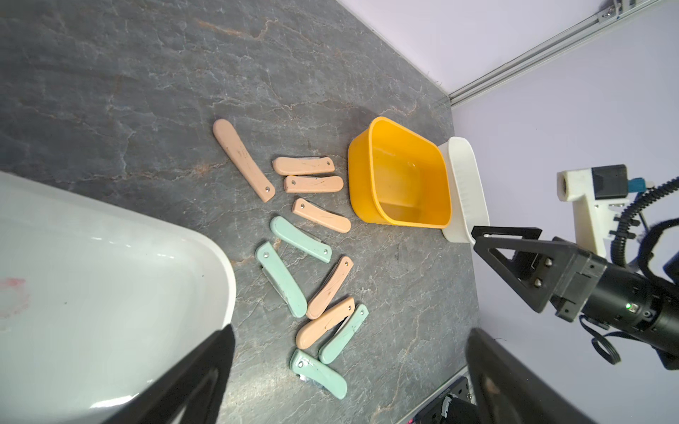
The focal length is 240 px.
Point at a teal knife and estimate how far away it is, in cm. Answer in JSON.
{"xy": [274, 270], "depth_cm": 28.1}
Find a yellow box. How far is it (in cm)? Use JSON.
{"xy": [399, 192], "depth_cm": 49.3}
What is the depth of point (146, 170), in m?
0.225
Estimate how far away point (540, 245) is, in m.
0.219
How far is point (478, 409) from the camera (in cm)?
8.6
